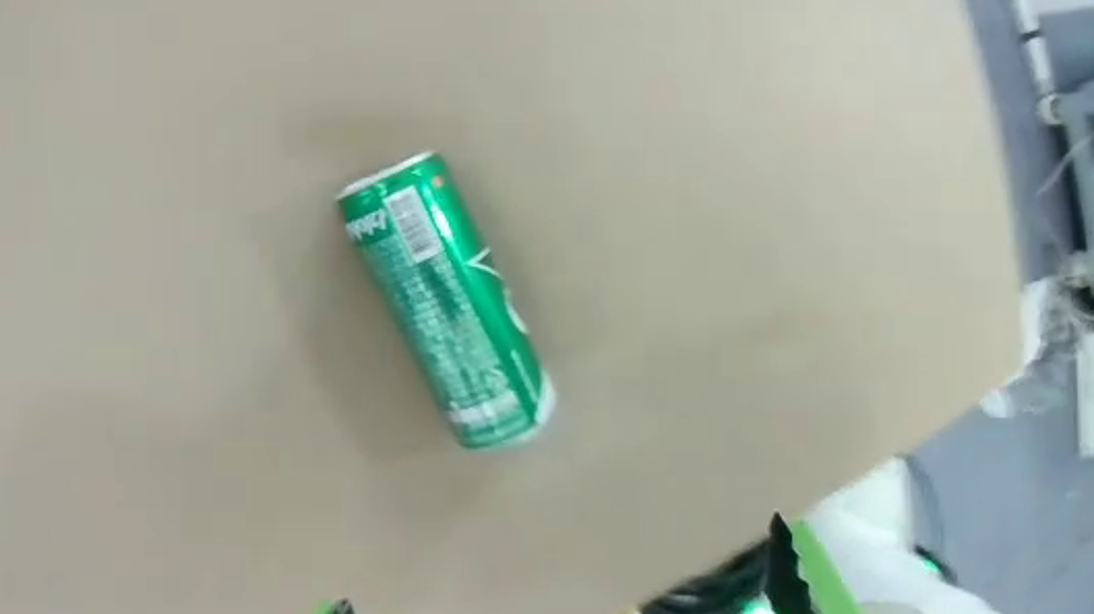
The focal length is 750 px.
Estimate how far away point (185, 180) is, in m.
0.31
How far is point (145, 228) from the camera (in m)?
0.31
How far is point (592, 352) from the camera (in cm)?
38.4
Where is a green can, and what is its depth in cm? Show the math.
Location: (412, 228)
Endpoints: (383, 171), (521, 442)
Size in the image = sqrt((521 - 383)^2 + (442 - 171)^2) = 304 px
Actual size: about 12.9 cm
Distance = focal length * actual size / size in the image = 750 * 12.9 / 304 = 31.8 cm
